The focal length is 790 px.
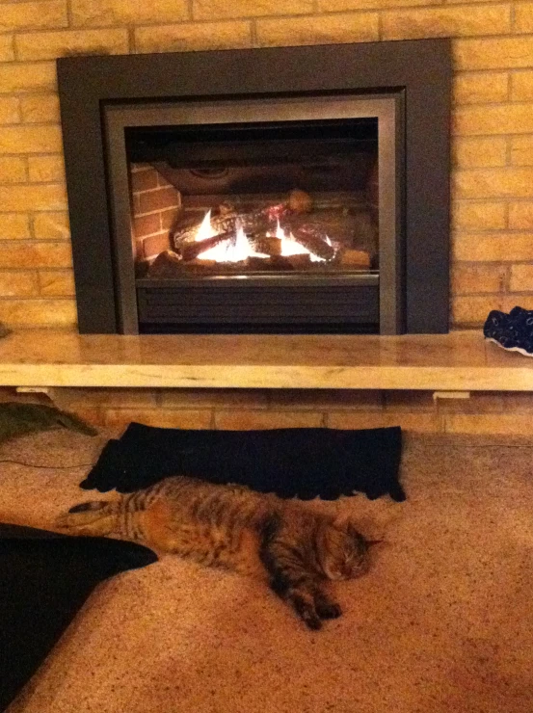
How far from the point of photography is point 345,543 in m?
1.56

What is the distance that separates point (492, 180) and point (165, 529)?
121 centimetres

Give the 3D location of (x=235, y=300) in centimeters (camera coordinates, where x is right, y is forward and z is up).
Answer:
(-9, 220, 16)

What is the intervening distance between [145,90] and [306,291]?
68 centimetres

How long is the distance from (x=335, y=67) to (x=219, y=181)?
476 mm

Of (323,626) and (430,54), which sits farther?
(430,54)

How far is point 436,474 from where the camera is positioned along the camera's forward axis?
1.97 metres

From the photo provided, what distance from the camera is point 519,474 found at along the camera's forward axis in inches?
77.0

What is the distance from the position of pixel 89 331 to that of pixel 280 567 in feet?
3.41

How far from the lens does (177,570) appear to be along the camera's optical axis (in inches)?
61.6

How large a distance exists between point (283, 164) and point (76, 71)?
61cm

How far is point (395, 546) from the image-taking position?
5.37 feet

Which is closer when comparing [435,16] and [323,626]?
[323,626]

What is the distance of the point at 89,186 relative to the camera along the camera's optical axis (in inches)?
85.1

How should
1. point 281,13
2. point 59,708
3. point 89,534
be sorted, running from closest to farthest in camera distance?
point 59,708 < point 89,534 < point 281,13

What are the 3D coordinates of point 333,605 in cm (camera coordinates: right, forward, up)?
(12, 142, -45)

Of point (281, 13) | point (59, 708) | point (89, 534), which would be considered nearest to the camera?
point (59, 708)

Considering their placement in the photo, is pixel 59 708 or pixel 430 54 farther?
pixel 430 54

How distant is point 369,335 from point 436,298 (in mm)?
203

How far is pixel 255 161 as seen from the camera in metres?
2.22

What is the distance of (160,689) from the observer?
1.23m

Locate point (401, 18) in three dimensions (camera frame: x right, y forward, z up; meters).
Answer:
(0.34, 1.99, 0.85)

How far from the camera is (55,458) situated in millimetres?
2145
